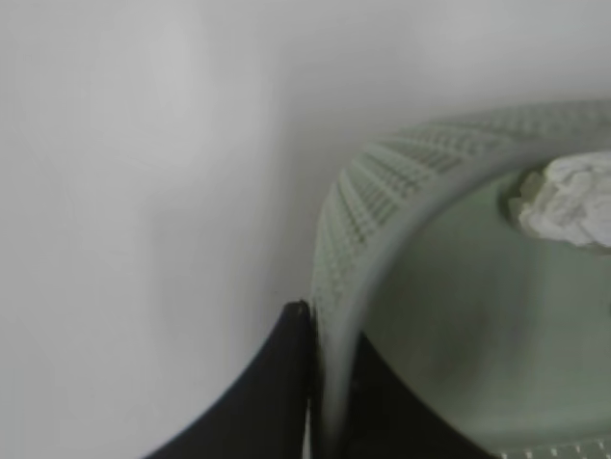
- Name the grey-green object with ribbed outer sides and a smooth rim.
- an open container
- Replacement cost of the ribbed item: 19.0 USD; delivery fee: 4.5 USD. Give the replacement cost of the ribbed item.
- 19.0 USD
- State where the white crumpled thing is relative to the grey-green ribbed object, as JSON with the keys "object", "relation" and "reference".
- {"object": "white crumpled thing", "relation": "in", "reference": "grey-green ribbed object"}
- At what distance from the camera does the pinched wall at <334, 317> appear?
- 10.8 cm
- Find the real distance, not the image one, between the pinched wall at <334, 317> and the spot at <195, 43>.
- 9.7 cm
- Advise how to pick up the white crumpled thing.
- pinch it gently from above
